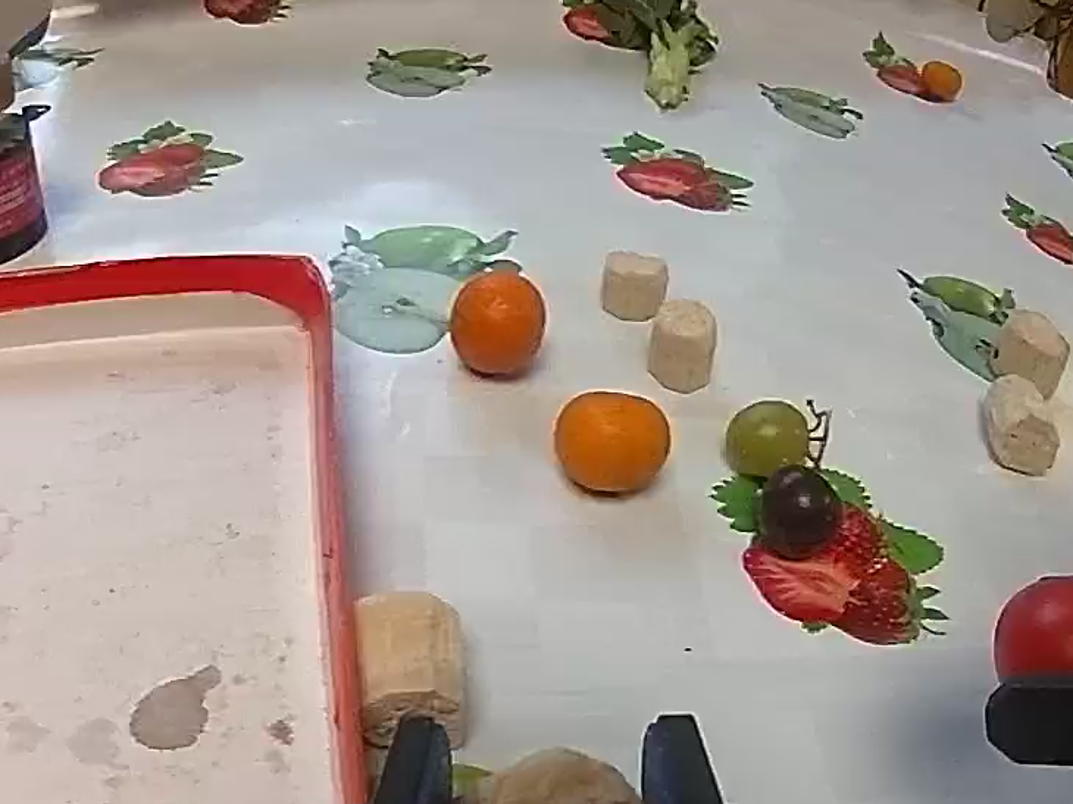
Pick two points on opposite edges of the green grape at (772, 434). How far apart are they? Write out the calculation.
True size ≈ 3.2 cm
Opposite edges: (723, 455), (809, 420)
Size in pixels = √((809 - 723)² + (455 - 420)²) = 93 px
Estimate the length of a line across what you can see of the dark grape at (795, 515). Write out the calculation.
True size ≈ 2.9 cm
Opposite edges: (776, 553), (820, 471)
Size in pixels = √((820 - 776)² + (553 - 471)²) = 93 px
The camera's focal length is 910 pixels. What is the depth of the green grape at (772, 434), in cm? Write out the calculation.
Distance = focal length · true size / size in pixels = 910 · 3.2 / 93 = 31.3 cm
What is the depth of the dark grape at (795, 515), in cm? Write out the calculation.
Distance = focal length · true size / size in pixels = 910 · 2.9 / 93 = 28.4 cm
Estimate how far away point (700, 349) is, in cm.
31.7
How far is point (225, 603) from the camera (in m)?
0.240
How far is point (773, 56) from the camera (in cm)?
64.7
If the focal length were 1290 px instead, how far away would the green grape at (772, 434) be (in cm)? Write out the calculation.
Distance = focal length · true size / size in pixels = 1290 · 3.2 / 93 = 44.4 cm
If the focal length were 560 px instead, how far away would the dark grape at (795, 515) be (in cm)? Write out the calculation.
Distance = focal length · true size / size in pixels = 560 · 2.9 / 93 = 17.5 cm
